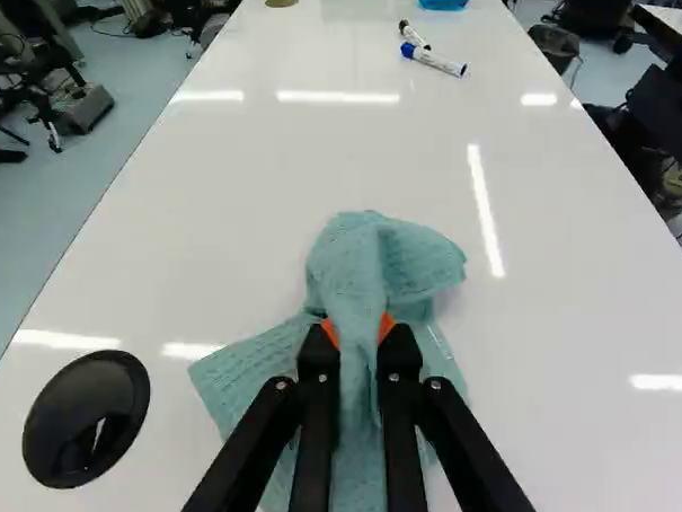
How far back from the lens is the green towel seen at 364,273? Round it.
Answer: About 15 centimeters from the camera.
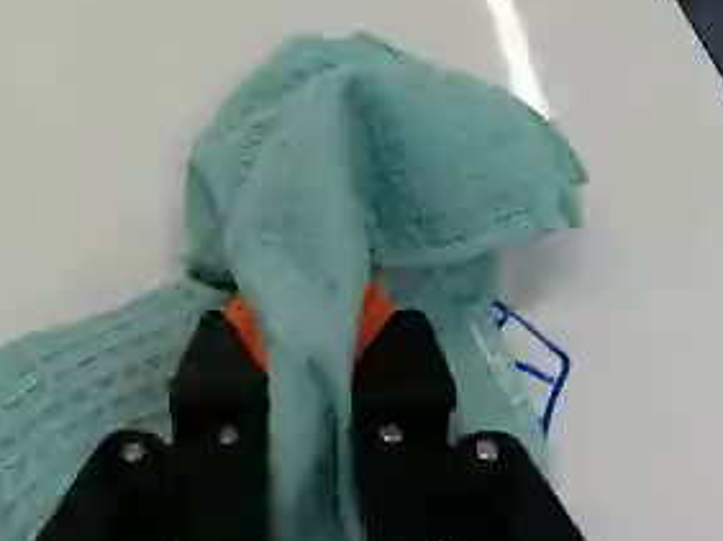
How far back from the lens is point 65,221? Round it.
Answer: About 22 centimeters from the camera.
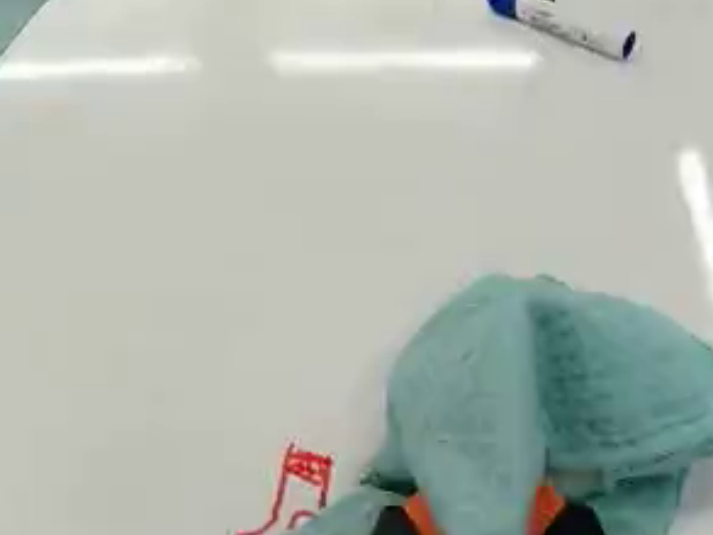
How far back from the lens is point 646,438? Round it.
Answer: About 17 centimeters from the camera.
